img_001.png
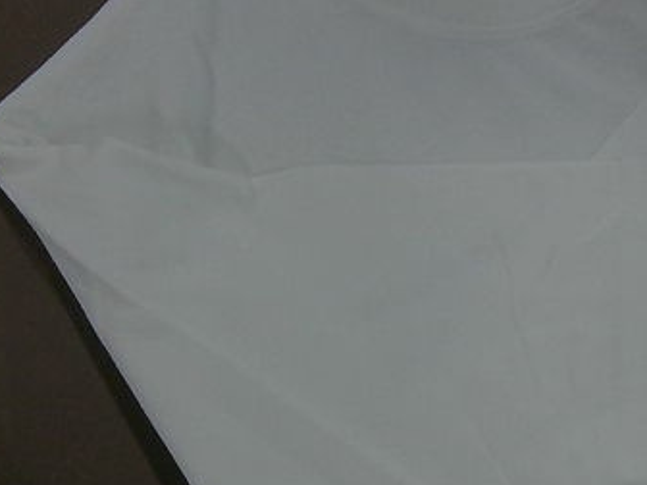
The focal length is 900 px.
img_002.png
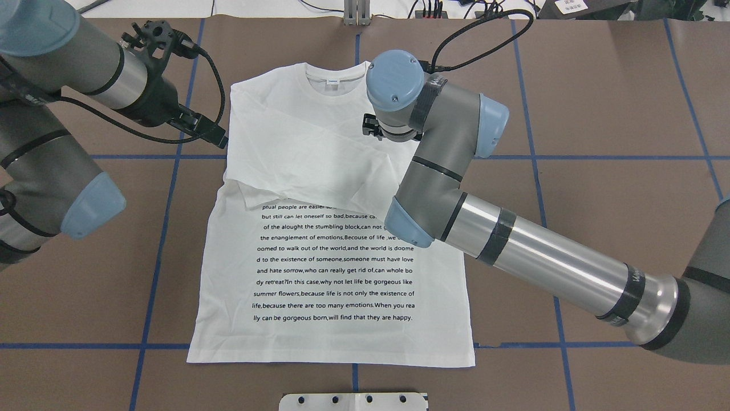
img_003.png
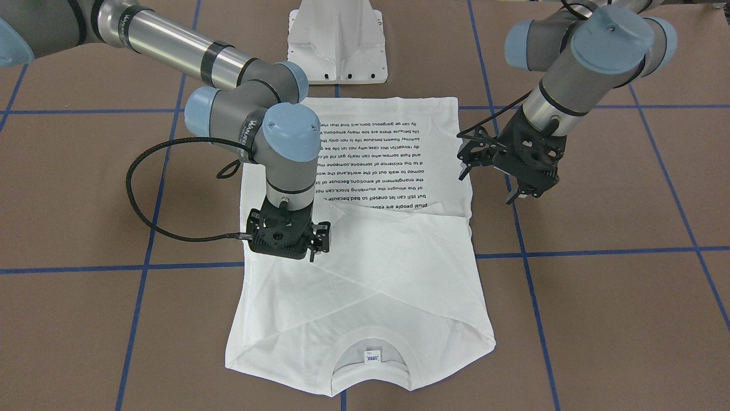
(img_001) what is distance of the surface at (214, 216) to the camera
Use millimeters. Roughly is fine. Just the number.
365
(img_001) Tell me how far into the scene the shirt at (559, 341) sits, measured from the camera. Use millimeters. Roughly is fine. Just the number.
353
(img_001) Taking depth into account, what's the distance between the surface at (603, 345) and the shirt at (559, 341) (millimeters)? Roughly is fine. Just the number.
19
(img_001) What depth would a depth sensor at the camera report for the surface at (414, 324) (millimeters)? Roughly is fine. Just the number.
354
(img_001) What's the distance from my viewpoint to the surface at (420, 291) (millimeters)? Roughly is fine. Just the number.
359
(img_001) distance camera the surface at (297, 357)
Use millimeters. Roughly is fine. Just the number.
347
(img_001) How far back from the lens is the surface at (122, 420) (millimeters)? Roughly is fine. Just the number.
340
